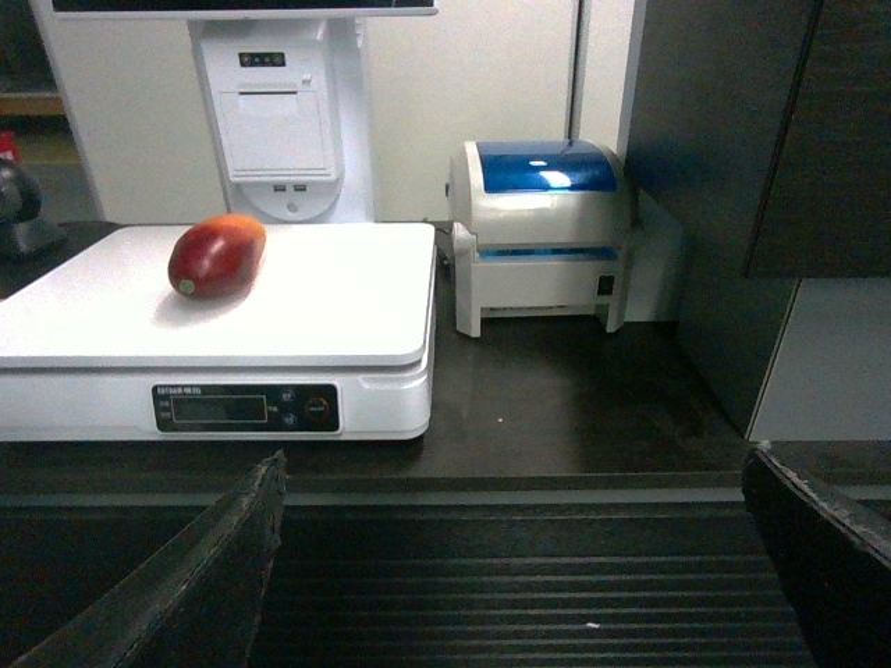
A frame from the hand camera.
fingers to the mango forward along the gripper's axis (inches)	12.5
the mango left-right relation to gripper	left
